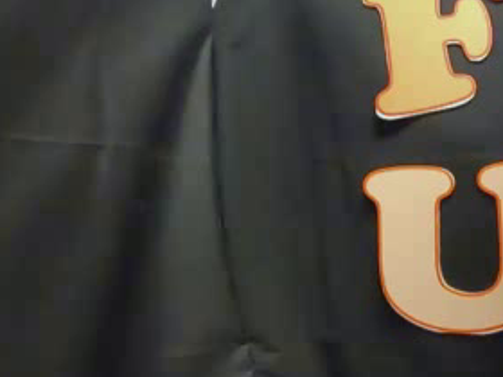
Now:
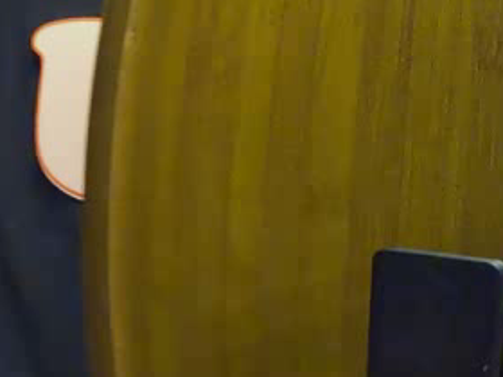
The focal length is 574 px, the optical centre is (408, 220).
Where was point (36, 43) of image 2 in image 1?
[368, 188]
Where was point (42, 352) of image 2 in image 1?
out of view
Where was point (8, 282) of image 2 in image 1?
out of view
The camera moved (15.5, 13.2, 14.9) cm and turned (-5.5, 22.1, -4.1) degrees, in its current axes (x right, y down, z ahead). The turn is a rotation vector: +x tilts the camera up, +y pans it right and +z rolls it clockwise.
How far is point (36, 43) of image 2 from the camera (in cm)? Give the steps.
Match in image 1: (368, 188)
Lens distortion: too large to triangulate
Depth ≈ 73.0 cm
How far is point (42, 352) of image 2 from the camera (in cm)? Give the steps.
Match in image 1: out of view, so can't triangulate
Depth ≈ 78.6 cm
